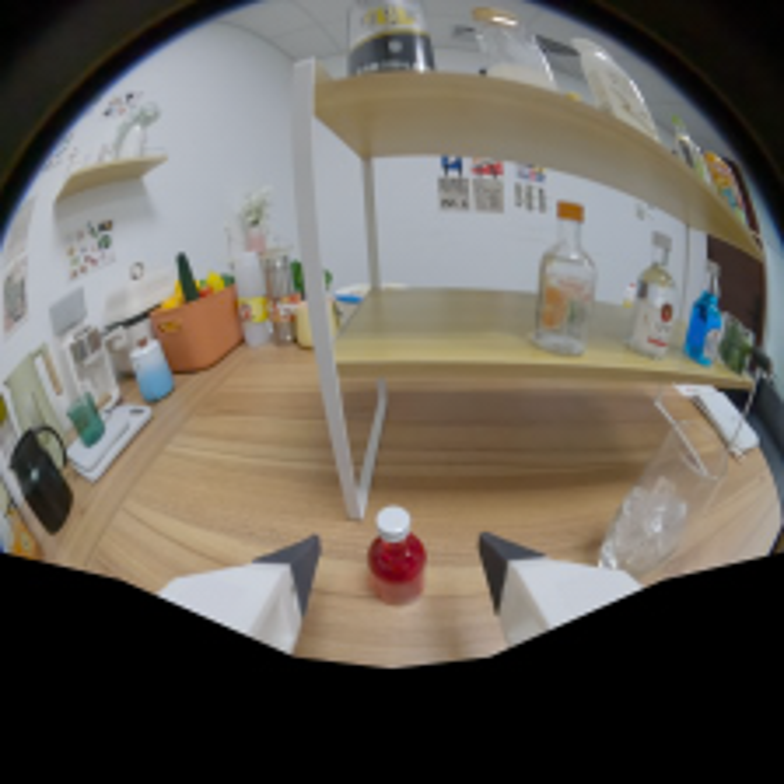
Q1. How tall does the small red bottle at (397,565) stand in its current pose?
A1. 9.9 cm

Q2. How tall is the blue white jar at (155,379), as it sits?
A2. 10.4 cm

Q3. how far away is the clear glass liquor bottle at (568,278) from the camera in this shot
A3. 14.7 cm

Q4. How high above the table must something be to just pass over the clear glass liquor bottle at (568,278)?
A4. 25.1 cm

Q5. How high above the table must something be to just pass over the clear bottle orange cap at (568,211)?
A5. 25.6 cm

